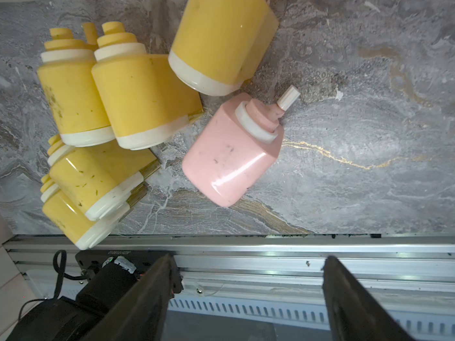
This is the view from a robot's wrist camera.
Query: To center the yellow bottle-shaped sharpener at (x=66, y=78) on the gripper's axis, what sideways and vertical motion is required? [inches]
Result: Left 5.4 in; up 2.3 in.
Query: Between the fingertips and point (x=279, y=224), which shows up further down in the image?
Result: The fingertips.
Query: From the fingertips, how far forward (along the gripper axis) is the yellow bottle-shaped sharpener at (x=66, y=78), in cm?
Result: 10.3 cm.
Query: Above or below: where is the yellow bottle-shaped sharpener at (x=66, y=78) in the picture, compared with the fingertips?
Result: Above.
